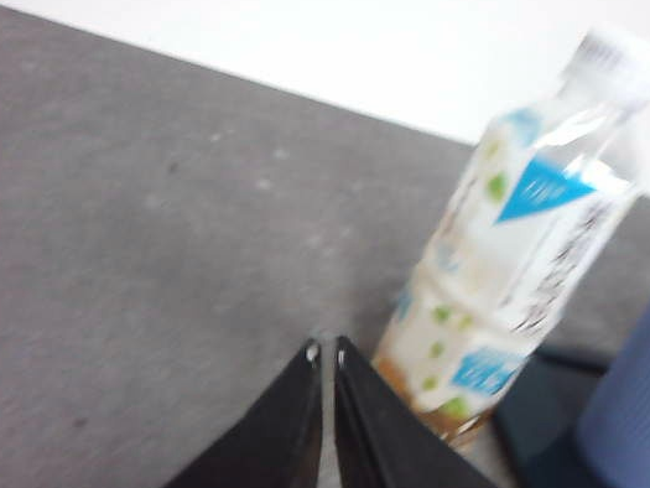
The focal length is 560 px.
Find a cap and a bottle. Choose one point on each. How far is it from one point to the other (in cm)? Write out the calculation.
Cap: at (620, 65), depth ≈ 19.6 cm
Bottle: at (549, 182), depth ≈ 20.1 cm
Gap across the image ≈ 4.6 cm
Depth gap = 20.1 - 19.6 = 0.5 cm
Total distance = √(gap across the image² + depth gap²) = √(4.6² + 0.5²) = 4.6 cm
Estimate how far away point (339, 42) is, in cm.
70.2
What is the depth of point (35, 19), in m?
0.646
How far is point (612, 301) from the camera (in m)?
0.534
